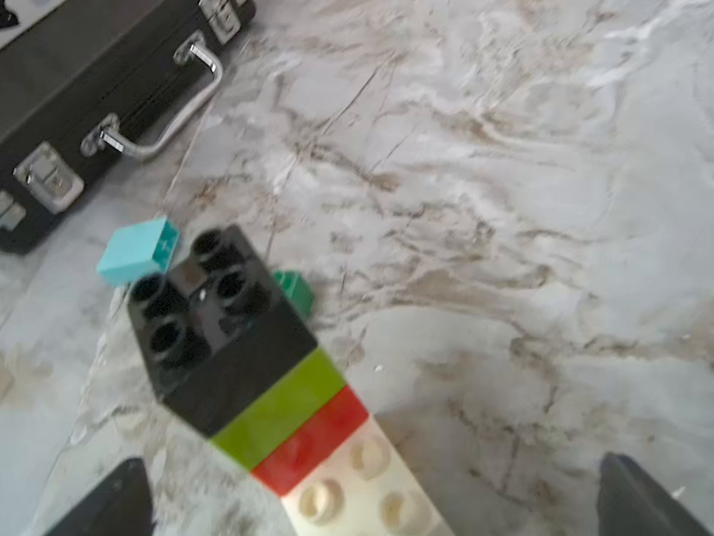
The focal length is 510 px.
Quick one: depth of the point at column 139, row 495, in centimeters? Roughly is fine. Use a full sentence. The camera sees the point at column 139, row 495 at a depth of 10 cm.
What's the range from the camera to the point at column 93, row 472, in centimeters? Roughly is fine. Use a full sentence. The depth of the point at column 93, row 472 is 25 cm.
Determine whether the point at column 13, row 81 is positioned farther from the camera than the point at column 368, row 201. Yes
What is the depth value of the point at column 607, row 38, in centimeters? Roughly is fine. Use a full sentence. The camera depth at the point at column 607, row 38 is 30 cm.
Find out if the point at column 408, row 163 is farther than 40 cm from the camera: No
